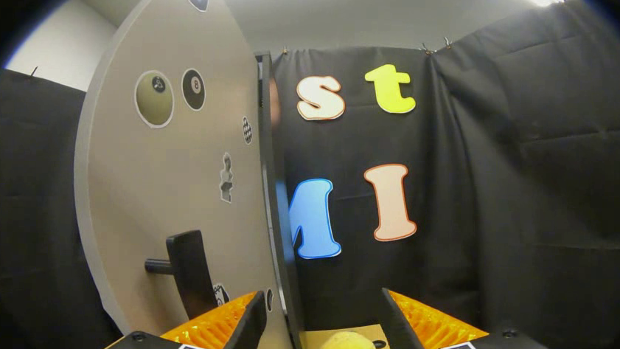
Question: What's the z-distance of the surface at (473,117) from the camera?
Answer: Roughly 80.1 cm from the viewpoint.

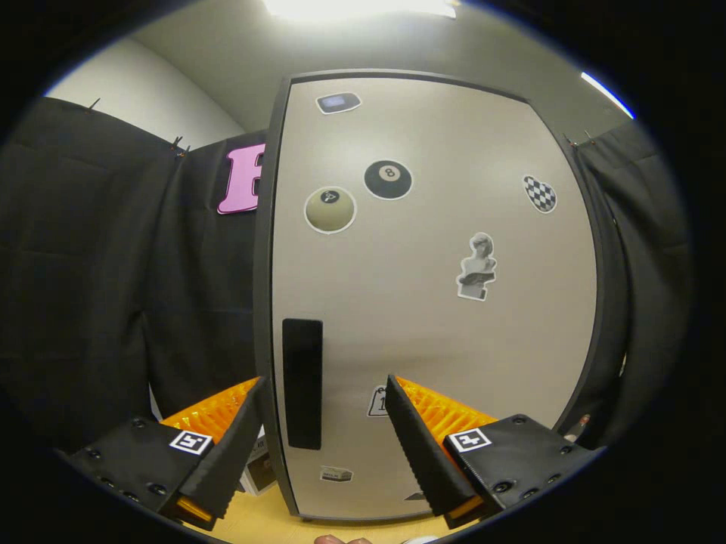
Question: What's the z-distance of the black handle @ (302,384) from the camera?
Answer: Roughly 17.9 cm from the viewpoint.

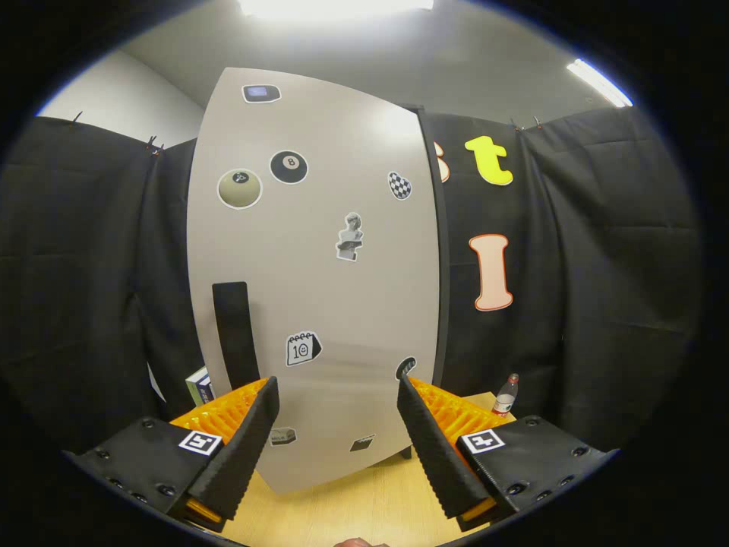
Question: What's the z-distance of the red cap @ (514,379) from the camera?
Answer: Roughly 56.1 cm from the viewpoint.

